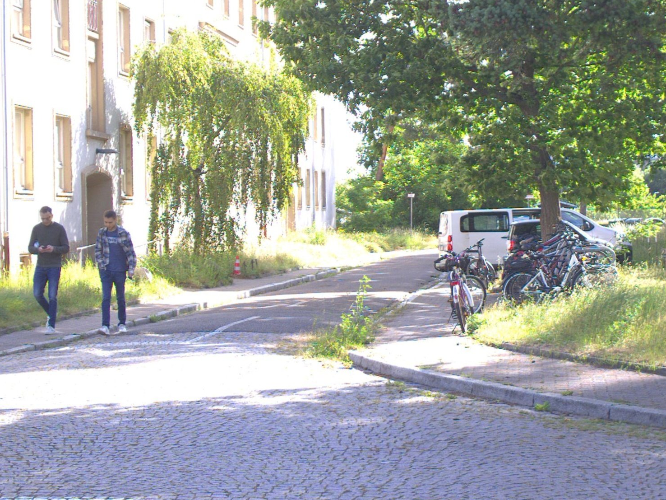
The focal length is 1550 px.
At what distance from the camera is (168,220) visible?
142 feet

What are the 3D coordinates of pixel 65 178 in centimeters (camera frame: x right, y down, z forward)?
(-645, -171, 3723)

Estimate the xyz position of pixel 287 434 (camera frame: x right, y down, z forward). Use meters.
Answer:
(-0.33, 1.32, 11.17)

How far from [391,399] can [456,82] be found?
19220mm

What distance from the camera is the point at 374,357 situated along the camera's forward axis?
17.0 m

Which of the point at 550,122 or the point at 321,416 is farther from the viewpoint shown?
the point at 550,122

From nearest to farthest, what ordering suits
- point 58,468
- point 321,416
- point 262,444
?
point 58,468 → point 262,444 → point 321,416

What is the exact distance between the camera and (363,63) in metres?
30.6

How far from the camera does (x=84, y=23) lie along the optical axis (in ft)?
128

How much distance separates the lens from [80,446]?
418 inches

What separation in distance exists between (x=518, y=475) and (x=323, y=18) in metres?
22.9

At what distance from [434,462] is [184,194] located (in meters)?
33.7

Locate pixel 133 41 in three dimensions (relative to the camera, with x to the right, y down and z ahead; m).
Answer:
(-5.70, -5.92, 44.26)

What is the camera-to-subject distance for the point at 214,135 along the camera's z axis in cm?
4282

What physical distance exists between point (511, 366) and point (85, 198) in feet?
81.1

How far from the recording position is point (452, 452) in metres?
10.3

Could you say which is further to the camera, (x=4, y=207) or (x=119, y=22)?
(x=119, y=22)

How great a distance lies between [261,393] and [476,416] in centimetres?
248

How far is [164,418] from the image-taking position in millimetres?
12156

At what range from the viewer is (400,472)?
9447mm

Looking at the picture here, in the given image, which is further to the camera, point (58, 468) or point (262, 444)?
point (262, 444)

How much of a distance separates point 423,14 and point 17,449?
73.5ft

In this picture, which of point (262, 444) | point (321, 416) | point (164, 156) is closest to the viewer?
point (262, 444)
